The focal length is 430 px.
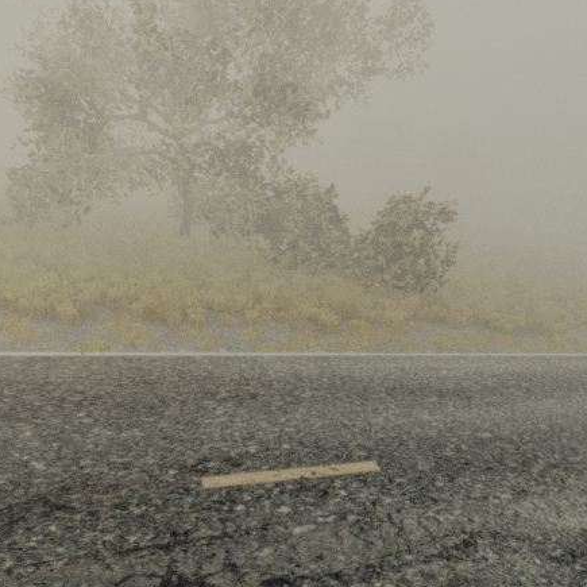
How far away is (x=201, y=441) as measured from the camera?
5125 millimetres

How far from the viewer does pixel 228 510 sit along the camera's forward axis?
13.5 ft

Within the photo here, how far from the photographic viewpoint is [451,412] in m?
7.19

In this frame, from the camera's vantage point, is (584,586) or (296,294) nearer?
(584,586)

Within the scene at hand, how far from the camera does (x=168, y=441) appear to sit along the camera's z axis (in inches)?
197

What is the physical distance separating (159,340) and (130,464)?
4.30 metres

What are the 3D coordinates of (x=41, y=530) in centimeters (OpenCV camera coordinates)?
(-222, 209, 344)

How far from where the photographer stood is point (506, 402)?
796 centimetres

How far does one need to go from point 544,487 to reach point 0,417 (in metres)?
6.83

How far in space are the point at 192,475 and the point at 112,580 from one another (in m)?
1.42

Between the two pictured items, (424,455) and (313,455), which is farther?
(424,455)

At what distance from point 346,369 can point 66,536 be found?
18.8 ft

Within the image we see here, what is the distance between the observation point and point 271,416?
19.8 ft

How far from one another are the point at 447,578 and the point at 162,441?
329 centimetres

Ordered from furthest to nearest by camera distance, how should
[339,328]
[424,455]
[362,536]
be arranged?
1. [339,328]
2. [424,455]
3. [362,536]

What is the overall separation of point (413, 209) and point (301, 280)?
15.5ft

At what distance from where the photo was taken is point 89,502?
12.6ft

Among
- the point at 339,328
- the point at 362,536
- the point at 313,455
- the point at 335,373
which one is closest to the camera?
the point at 362,536

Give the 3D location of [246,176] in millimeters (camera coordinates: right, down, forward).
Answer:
(-1683, -3942, 15053)

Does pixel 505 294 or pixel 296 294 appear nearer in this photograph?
pixel 296 294

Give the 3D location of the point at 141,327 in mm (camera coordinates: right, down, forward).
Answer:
(-3287, 740, 8946)

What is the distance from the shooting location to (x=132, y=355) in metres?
7.34

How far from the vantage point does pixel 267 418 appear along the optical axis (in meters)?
5.94
